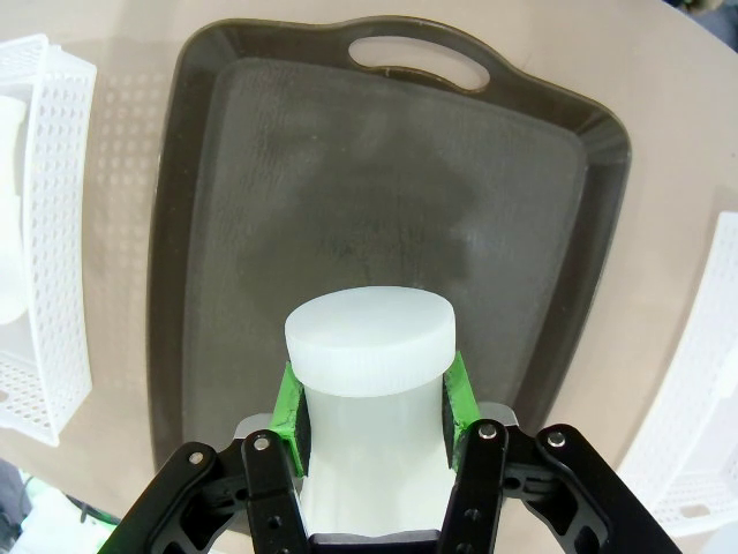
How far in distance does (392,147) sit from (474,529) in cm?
22.0

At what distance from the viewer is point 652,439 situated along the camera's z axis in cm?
31.7

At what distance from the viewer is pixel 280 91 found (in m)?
0.23

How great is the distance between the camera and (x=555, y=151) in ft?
0.80

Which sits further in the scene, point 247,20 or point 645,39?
point 645,39

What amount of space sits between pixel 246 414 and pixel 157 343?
0.294ft

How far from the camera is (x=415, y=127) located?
0.24 metres

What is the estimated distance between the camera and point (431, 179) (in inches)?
9.90

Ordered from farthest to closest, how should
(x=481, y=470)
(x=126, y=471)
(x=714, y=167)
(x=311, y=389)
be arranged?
(x=126, y=471) > (x=714, y=167) > (x=311, y=389) > (x=481, y=470)

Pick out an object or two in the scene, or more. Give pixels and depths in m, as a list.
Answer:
- dark tray (346,173): 0.251 m
- flask (370,335): 0.127 m

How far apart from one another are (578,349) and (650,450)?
16.4cm

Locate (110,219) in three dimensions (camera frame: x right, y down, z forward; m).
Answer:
(-0.189, -0.050, 0.260)

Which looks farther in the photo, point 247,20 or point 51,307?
point 51,307

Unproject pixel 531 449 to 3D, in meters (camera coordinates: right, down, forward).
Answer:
(0.041, 0.041, 0.097)

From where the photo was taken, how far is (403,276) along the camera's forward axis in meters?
0.27

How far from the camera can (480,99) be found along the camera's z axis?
236 mm

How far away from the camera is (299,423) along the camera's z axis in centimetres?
11.8

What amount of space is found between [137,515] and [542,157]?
27.3 centimetres
